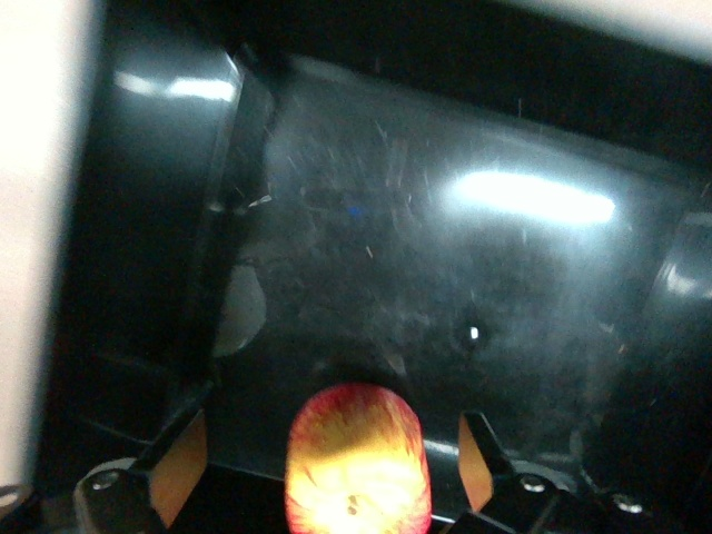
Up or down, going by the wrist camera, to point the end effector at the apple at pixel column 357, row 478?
Down
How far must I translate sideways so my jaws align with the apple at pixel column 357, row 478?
Right: 0.4 in
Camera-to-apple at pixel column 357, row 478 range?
6.8 in
